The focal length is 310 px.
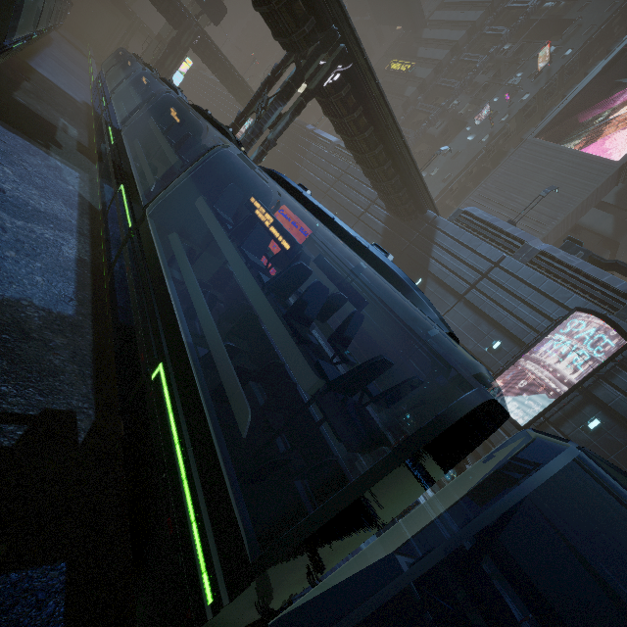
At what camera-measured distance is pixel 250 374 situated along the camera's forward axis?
5133 mm

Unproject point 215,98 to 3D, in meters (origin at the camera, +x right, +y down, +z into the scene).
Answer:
(-19.31, -42.16, 61.47)

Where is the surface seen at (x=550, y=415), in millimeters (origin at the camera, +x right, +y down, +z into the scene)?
(11768, 5092, 15594)

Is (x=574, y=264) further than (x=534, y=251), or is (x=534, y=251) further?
(x=534, y=251)

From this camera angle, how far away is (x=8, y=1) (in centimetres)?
1060

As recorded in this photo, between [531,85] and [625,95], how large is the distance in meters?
14.5

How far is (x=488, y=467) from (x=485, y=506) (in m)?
1.83

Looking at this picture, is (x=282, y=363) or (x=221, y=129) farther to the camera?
(x=221, y=129)

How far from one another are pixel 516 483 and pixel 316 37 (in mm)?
22871

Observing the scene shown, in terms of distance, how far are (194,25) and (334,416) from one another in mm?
48276

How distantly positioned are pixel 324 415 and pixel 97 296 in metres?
9.03

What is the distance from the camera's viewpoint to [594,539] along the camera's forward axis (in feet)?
44.0

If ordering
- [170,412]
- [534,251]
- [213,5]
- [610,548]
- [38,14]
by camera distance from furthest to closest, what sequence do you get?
[213,5], [38,14], [534,251], [610,548], [170,412]

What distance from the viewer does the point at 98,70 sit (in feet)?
182

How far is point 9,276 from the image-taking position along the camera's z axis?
25.3ft

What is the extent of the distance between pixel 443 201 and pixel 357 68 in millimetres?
29089

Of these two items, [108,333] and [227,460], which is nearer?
[227,460]

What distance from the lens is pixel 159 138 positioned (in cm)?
1062

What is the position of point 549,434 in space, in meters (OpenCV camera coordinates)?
(11.58, 5.95, 15.41)

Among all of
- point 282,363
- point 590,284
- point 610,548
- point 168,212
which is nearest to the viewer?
point 282,363

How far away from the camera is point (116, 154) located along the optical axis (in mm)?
12680

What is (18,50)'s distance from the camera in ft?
57.0

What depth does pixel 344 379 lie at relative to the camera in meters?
3.63
